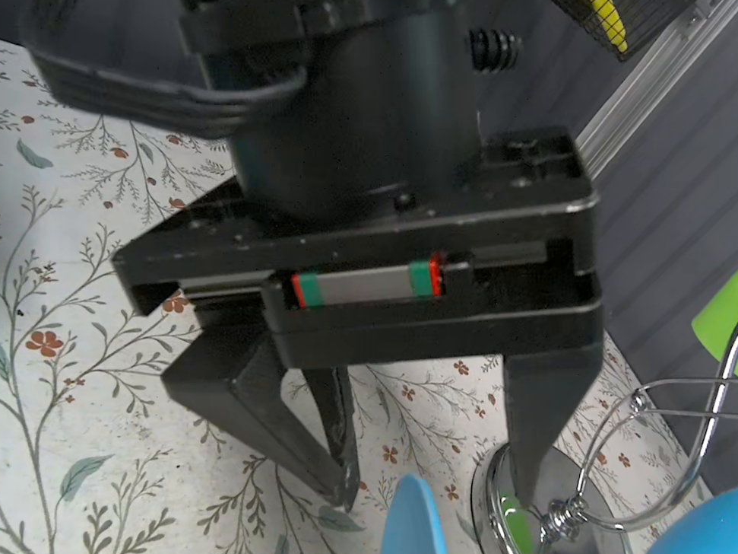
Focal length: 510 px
(1) Find the real distance, not the image one, between point (x=390, y=196) and point (x=282, y=69). Use cm. Reply in plain English.
Solution: approx 2.8 centimeters
(2) Find the real distance, not the image one, between point (x=478, y=190) and point (x=315, y=163). Use cm. Reply in plain English.
Solution: approx 3.2 centimeters
(3) Find the real distance, not the image one, between point (x=51, y=467) and point (x=646, y=8). Use cm. Reply in plain English.
Solution: approx 76.6 centimeters
(4) How much more remote from the camera is point (x=646, y=8) than point (x=390, y=196) (cm)? Reply in plain English.
Solution: Roughly 54.5 centimeters.
(5) Tell me which of point (x=51, y=467) and point (x=315, y=163) sits nearer to the lens. Reply in plain English.
Solution: Point (x=315, y=163).
